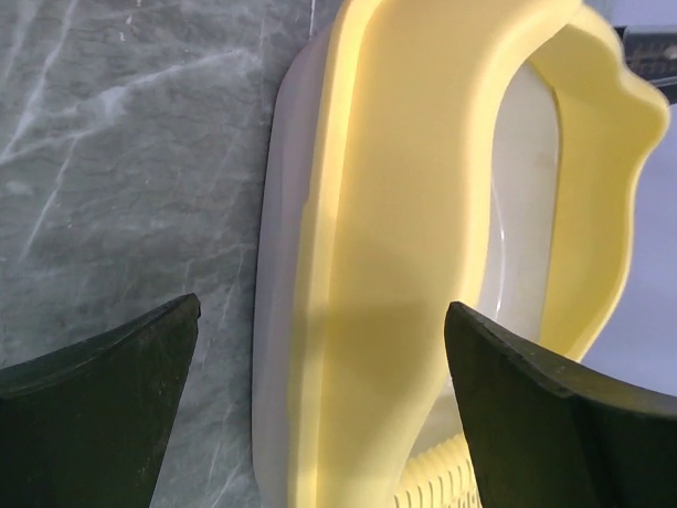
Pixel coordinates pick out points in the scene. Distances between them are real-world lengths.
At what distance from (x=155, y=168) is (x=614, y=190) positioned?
31.9cm

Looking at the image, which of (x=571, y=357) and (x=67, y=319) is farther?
(x=571, y=357)

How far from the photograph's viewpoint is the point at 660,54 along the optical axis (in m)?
0.494

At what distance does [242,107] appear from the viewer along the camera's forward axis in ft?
0.816

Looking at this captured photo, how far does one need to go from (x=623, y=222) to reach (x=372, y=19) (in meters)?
0.251

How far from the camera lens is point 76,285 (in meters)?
0.198

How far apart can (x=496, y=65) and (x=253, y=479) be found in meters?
0.274

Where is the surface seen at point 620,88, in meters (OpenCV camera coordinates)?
(0.180, -0.105, 0.274)

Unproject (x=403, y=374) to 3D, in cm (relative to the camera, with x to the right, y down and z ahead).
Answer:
(2.6, 4.9, 17.4)

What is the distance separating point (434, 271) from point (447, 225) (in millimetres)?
18

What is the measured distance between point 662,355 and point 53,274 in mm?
786

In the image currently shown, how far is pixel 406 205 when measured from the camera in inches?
6.73

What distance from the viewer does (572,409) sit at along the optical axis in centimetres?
6.7

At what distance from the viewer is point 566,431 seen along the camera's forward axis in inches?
2.72

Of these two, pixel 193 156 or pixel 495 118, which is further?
pixel 193 156

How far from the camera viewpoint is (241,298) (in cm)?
26.1

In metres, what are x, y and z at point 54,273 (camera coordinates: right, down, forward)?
(-0.127, 0.009, 0.192)

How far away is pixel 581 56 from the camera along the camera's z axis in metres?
0.258

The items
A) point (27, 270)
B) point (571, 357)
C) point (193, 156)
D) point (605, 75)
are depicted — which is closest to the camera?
point (27, 270)

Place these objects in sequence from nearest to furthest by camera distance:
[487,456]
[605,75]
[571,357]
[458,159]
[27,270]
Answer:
[487,456]
[458,159]
[27,270]
[605,75]
[571,357]

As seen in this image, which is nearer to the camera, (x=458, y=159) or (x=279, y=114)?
(x=458, y=159)

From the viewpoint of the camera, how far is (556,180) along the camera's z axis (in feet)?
1.216

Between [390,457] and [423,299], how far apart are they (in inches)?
2.97
